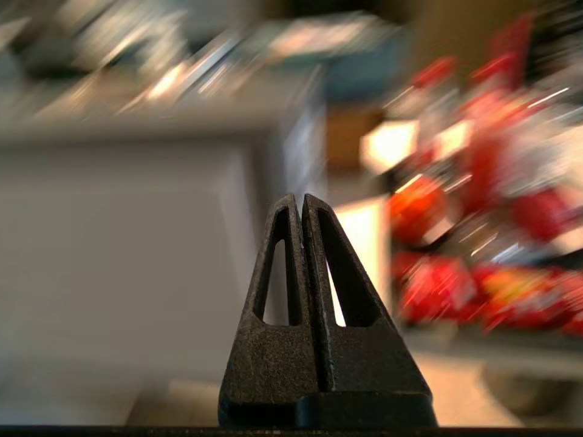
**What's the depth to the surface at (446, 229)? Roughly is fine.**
62 cm

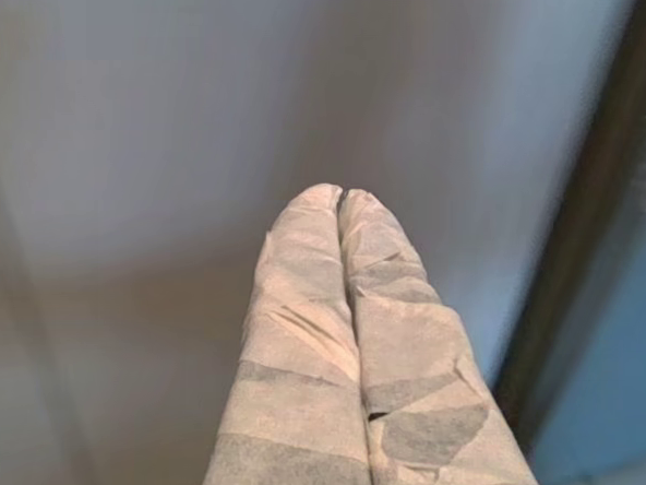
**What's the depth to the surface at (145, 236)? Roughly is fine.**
62 cm

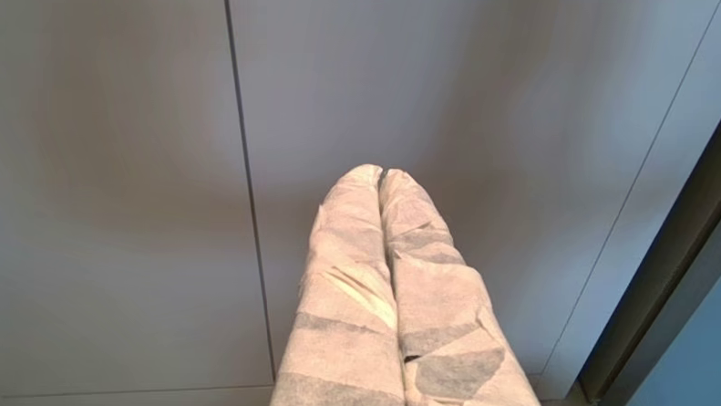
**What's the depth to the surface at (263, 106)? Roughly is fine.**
62 cm

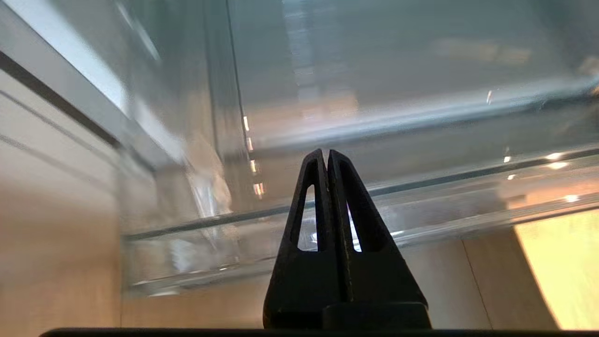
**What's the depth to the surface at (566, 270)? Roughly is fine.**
106 cm

